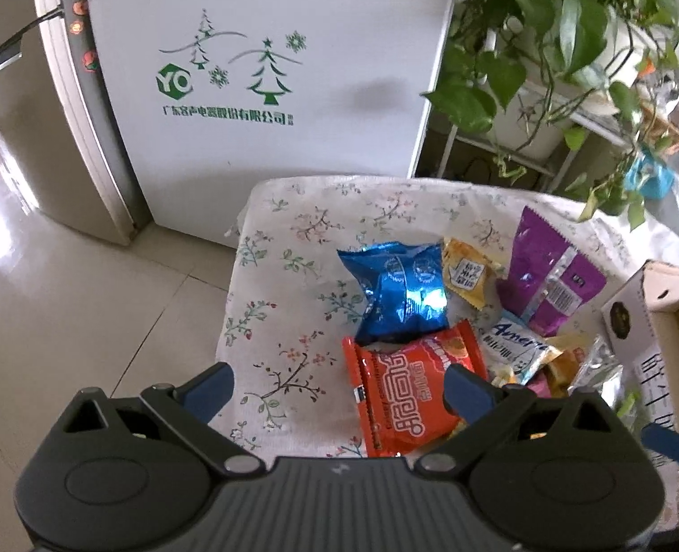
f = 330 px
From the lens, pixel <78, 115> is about 15.4 inches away.
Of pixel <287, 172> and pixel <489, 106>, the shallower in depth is pixel <489, 106>.
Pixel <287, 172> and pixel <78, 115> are 16.0 inches apart.
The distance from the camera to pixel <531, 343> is 9.0 inches.
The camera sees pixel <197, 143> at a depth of 17.5 inches.
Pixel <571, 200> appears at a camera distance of 17.2 inches.
